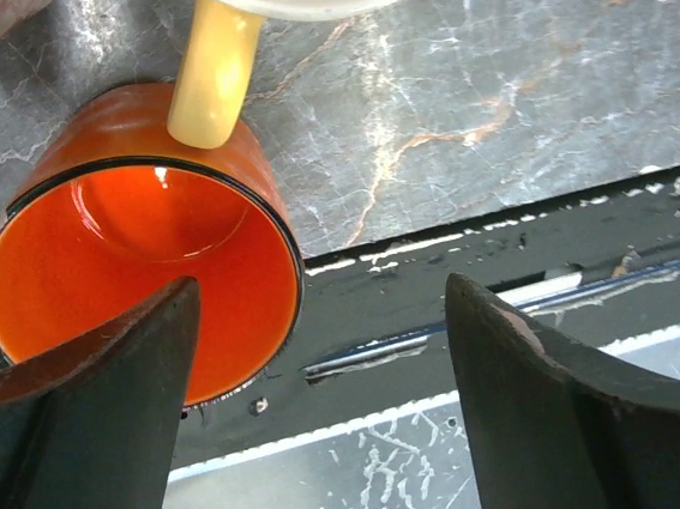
With 30mm more along my pointing direction, would I still be short of the orange cup?

yes

Is the orange cup leftward or rightward of the gripper?

That's left.

